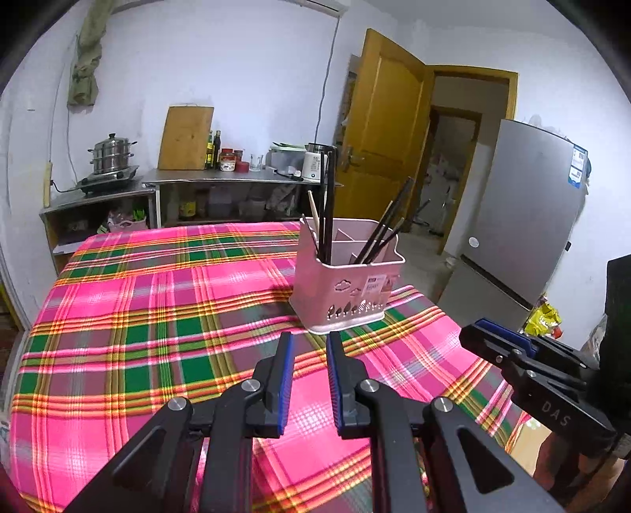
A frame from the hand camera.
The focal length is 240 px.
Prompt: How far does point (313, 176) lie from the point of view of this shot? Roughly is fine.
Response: 138 cm

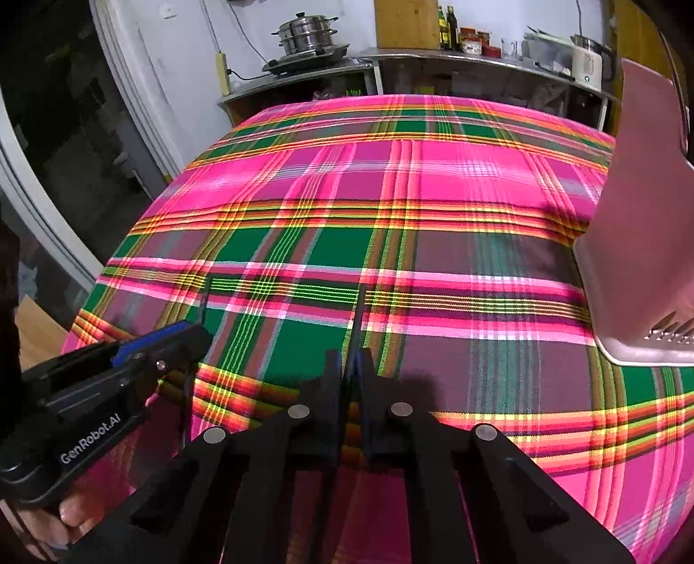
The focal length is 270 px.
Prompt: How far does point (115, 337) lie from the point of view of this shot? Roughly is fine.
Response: 17 cm

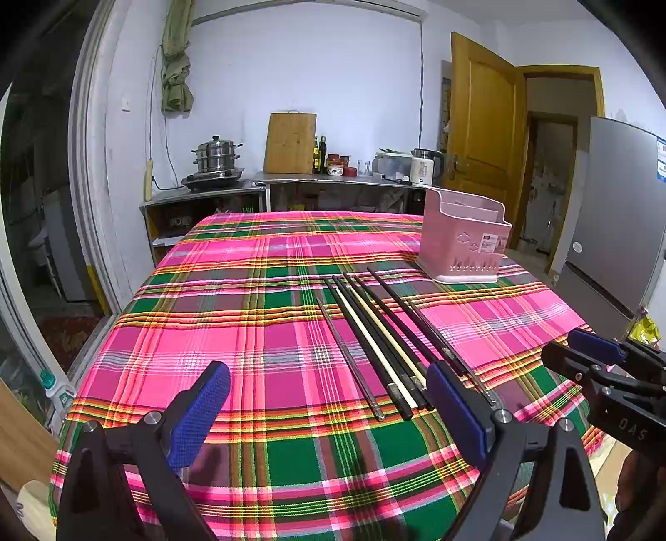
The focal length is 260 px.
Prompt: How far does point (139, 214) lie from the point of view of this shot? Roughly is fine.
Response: 107 cm

